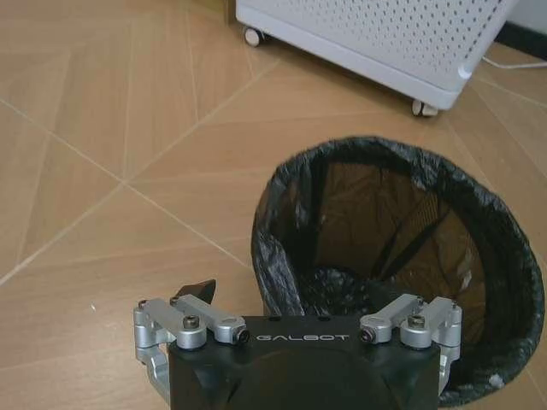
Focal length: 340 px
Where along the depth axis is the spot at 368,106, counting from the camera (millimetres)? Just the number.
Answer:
743
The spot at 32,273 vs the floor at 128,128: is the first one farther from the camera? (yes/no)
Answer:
no
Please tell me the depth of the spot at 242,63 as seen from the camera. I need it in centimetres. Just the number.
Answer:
78.6
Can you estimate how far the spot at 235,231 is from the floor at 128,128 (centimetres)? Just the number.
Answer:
31.0
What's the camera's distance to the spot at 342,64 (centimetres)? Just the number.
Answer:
75.0
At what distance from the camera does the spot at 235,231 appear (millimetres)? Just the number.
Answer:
555
